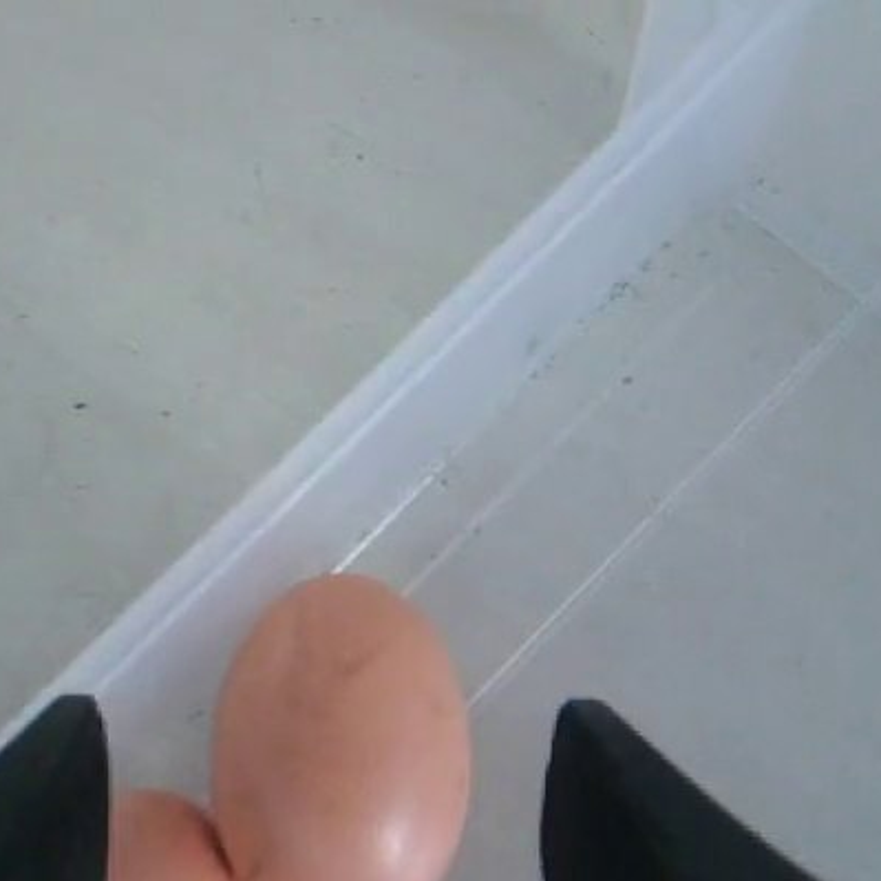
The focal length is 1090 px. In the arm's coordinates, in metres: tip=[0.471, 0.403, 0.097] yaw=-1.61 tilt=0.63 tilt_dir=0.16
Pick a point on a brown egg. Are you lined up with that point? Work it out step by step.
Brown egg: at (338, 723)
Going straight down, the gripper lands at: (370, 773)
Offset right in the picture ≈ -0.004 m
Offset up in the picture ≈ 0.008 m
Picture right, in the arm's axes = (cos(yaw), sin(yaw)) = (cos(-1.61), sin(-1.61)) = (-0.039, -0.999)
Picture up, in the arm's axes = (-sin(yaw), cos(yaw)) = (0.999, -0.039)
Move = offset right * picture right + offset up * picture up = -0.004 * (-0.039, -0.999) + 0.008 * (0.999, -0.039) = (0.008, 0.004) m
Goal = tip + move = (0.471, 0.403) + (0.008, 0.004) = (0.479, 0.407) m
Distance to move = sqrt(0.008^2 + 0.004^2) = 0.009 m
Lined up (within 0.02 m)? 0.009 < 0.02, so yes
